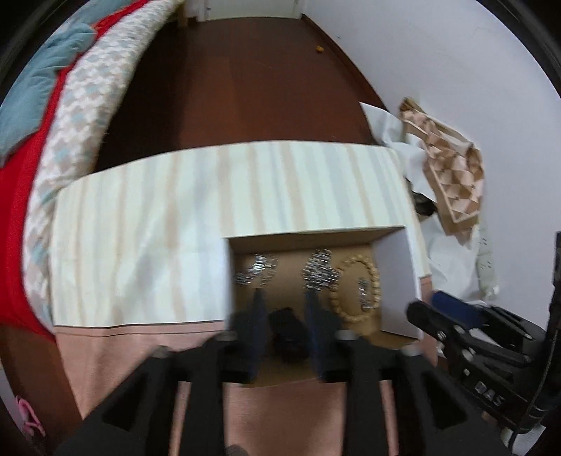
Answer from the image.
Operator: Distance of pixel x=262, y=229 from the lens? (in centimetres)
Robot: Roughly 24.2 centimetres.
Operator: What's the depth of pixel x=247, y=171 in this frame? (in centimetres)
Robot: About 25.6 centimetres from the camera.
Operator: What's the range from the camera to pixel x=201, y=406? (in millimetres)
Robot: That's 44 millimetres.
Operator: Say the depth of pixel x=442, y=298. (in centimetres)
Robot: 14.3 centimetres or so.
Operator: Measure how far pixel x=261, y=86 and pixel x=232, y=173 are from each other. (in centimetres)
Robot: approx 92.0 centimetres
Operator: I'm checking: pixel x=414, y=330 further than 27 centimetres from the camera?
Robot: No
